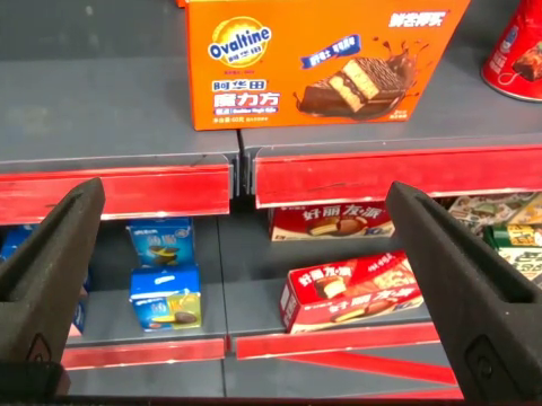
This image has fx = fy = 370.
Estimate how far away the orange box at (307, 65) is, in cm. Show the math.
Real span ~ 17.5 cm
Edge pixels: (189, 65), (436, 65)
Span in the image = 436 - 189 = 247 px
Depth = focal length * real span / span in the image = 370 * 17.5 / 247 = 26.2 cm
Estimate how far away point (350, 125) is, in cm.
30.5
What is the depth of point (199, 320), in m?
0.547
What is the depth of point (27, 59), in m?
0.359
